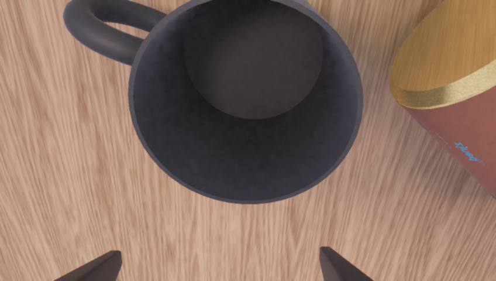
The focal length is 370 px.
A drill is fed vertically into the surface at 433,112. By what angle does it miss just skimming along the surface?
Roughly 39 degrees
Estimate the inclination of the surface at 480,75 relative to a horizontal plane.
Roughly 47 degrees
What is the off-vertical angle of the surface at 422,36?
Roughly 0 degrees
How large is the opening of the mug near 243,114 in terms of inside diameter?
Roughly 73 mm
